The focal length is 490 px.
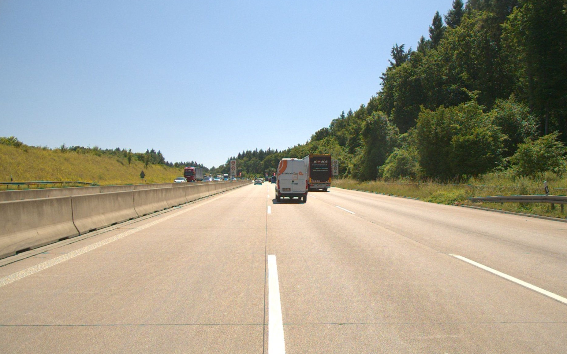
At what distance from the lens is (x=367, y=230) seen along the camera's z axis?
47.7ft

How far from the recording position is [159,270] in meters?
8.19

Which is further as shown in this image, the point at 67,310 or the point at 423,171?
the point at 423,171

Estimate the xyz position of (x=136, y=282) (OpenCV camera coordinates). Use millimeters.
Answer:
(-2155, 1469, 7270)

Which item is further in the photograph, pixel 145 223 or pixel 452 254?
pixel 145 223

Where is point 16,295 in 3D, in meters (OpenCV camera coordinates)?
(-3.45, 1.46, 6.46)

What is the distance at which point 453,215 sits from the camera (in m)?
20.2

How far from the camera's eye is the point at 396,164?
57586mm

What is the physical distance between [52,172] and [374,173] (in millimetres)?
45230

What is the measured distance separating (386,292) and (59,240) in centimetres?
862

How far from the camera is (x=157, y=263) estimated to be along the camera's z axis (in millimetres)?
8834

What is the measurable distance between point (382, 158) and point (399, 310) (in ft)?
219

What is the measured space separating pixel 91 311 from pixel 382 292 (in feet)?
11.9

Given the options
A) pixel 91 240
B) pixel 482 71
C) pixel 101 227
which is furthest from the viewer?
pixel 482 71

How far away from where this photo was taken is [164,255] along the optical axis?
965 cm

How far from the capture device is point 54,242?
11.7 metres

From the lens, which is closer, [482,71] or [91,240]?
[91,240]

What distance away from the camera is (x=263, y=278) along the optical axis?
7.44 meters

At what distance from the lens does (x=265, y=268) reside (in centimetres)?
827

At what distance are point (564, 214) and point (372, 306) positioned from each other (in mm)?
16079

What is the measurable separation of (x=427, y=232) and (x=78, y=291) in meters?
9.86

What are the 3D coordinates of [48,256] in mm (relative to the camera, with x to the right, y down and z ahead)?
(-4506, 1459, 9543)

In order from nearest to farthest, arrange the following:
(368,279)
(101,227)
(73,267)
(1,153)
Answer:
1. (368,279)
2. (73,267)
3. (101,227)
4. (1,153)
